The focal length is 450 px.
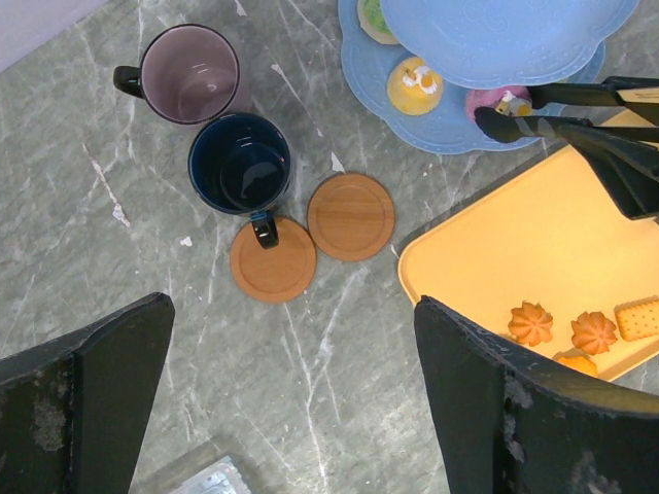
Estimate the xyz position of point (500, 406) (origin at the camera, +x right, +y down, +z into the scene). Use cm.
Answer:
(3.2, 3.0, 8.3)

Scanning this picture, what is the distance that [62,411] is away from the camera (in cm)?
8.1

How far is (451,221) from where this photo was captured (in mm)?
460

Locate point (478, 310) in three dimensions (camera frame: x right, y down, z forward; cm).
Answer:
(15.2, 6.5, 46.1)

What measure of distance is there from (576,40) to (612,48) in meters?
0.153

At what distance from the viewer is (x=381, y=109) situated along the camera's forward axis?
45.3 centimetres

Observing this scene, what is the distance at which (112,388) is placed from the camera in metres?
0.103

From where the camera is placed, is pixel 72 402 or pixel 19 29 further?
pixel 19 29

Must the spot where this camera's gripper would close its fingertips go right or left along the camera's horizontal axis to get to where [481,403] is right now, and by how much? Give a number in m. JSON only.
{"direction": "right", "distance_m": 0.044}

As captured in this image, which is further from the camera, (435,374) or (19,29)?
(19,29)

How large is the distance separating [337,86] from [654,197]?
0.984ft

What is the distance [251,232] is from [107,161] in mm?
177

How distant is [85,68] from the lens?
46.9cm

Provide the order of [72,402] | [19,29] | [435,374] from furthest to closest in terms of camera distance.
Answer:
[19,29] > [435,374] > [72,402]

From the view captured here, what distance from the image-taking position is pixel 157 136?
46.8 centimetres

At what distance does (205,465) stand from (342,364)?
18.2 cm

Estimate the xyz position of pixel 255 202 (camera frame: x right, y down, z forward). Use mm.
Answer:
(-77, -47, 462)

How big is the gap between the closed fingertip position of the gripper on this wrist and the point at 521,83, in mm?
297

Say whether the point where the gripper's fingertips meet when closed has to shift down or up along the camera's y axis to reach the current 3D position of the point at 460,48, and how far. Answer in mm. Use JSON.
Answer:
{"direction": "up", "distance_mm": 178}

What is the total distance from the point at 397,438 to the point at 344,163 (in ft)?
0.960

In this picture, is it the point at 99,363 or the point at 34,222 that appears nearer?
the point at 99,363

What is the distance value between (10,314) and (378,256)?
1.330ft

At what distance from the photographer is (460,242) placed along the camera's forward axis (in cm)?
46.2

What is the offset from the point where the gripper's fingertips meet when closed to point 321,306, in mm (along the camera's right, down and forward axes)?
(5, 43, 317)

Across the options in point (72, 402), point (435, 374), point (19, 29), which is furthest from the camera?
point (19, 29)

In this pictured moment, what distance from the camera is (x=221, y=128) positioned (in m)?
0.390

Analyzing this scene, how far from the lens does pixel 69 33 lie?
0.470 meters
